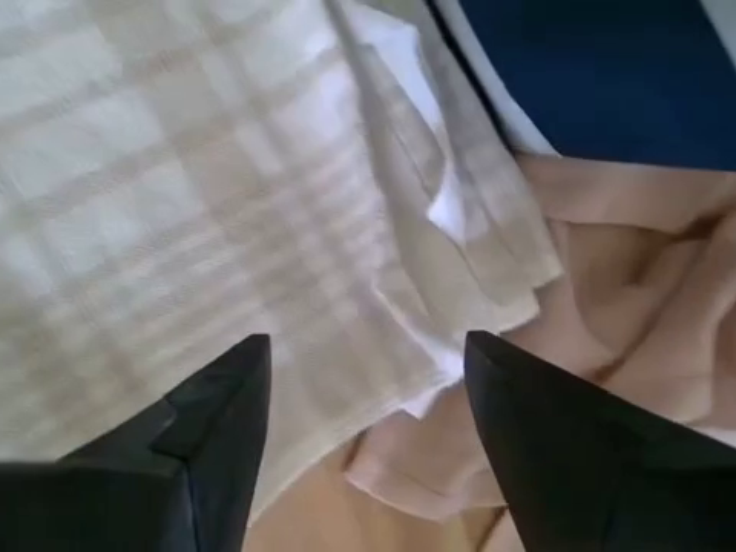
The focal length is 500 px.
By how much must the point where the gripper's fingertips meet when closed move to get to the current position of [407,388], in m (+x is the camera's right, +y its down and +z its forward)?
(0.012, 0.021, 0.065)

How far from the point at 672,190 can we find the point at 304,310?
14.0 centimetres

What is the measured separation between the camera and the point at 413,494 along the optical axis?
7.36 inches

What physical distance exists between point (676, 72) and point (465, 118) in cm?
7.3

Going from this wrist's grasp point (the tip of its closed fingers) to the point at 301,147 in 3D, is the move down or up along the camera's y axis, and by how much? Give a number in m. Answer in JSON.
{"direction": "up", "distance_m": 0.060}

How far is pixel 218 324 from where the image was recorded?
155mm

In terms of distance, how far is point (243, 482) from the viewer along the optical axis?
0.080m

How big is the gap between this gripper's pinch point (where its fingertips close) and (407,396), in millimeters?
71

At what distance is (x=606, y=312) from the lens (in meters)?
0.186

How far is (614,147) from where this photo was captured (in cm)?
14.1

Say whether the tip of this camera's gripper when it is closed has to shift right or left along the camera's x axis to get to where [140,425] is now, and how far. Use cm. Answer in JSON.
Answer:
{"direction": "left", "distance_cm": 3.0}

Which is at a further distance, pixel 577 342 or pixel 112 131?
pixel 577 342

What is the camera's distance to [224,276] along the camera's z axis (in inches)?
6.08

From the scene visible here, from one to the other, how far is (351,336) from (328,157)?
61 millimetres

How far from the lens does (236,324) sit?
157mm

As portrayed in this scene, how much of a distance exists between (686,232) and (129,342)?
20.2cm

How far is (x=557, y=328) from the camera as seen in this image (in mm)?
184

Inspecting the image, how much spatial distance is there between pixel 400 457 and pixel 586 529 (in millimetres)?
119

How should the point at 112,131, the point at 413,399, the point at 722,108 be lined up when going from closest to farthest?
the point at 722,108, the point at 112,131, the point at 413,399

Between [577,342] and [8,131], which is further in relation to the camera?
[577,342]

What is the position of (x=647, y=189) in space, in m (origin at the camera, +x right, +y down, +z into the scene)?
(0.100, -0.031, 0.187)

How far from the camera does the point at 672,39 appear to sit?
107 mm

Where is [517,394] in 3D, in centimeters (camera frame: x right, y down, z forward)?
(2.5, 2.0, 8.5)

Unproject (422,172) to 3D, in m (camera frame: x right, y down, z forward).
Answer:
(0.018, -0.035, 0.172)

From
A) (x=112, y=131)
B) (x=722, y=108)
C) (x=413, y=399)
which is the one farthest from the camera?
(x=413, y=399)

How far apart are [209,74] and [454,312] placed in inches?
4.39
